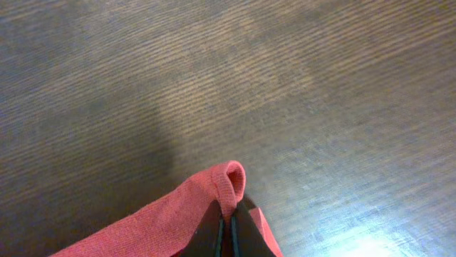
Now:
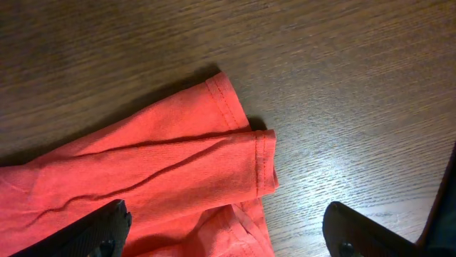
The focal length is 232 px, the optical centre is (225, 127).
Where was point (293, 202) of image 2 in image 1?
out of view
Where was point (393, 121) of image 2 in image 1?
out of view
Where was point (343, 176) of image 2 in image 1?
out of view
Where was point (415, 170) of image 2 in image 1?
out of view
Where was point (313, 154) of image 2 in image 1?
out of view
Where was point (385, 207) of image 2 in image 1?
out of view
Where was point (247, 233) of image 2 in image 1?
out of view
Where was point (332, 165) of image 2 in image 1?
out of view
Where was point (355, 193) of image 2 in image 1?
out of view
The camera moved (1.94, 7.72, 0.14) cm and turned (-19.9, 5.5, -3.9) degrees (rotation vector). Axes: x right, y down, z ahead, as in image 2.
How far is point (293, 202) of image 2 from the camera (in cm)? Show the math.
Same point in image 1: out of view, so can't triangulate
Depth ≈ 20.0 cm
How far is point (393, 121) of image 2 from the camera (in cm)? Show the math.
Same point in image 1: out of view, so can't triangulate
Depth ≈ 18.9 cm
